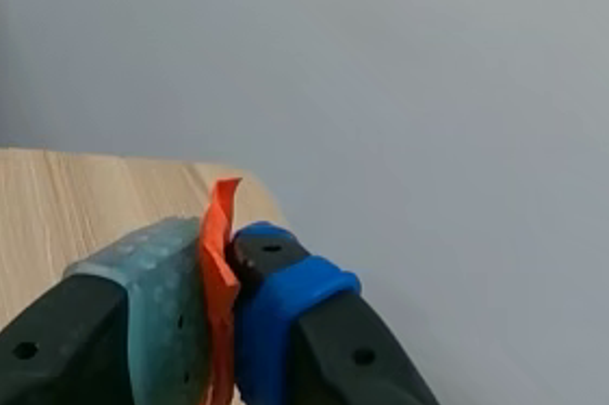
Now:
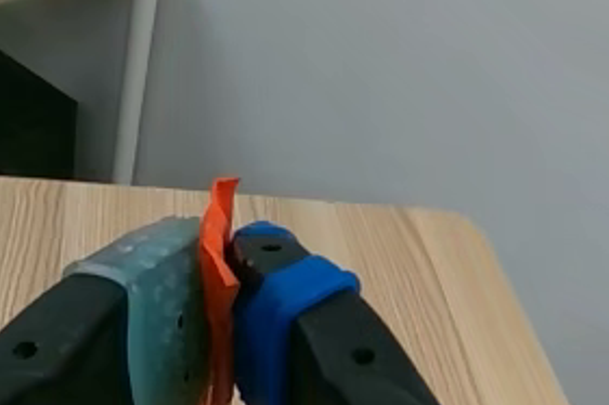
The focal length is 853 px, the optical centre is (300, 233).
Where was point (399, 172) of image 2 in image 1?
[187, 141]
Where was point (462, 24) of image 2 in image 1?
[240, 0]
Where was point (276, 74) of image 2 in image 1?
[63, 49]
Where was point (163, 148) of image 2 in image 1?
out of view
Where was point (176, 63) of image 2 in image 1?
out of view
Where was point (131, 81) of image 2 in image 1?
out of view
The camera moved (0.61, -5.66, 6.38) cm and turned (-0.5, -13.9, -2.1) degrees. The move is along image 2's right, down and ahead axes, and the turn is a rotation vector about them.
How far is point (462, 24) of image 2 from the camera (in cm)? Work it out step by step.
Same point in image 1: (240, 0)
Lens distortion: small
Corrected for the turn = (240, 0) rotated by (0.5, 13.9, 2.1) degrees = (458, -10)
Parallax in y = -10 − 24 = -34 px
Pixels from centre = -10 − 233 = -243 px
Depth = (focal length × move down − pixels from centre × move ahead) / parallax = (853 × (-5.66) − (-243) × 6.38) / (-34) = (-4827.98 − (-1550.34)) / (-34) = -3277.64 / (-34) = 96.4 cm
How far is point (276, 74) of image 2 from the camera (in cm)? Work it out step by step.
Same point in image 1: (63, 49)
Lens distortion: small
Corrected for the turn = (63, 49) rotated by (0.5, 13.9, 2.1) degrees = (282, 43)
Parallax in y = 43 − 74 = -31 px
Pixels from centre = 43 − 233 = -190 px
Depth = (focal length × move down − pixels from centre × move ahead) / parallax = (853 × (-5.66) − (-190) × 6.38) / (-31) = (-4827.98 − (-1212.2)) / (-31) = -3615.78 / (-31) = 116.6 cm
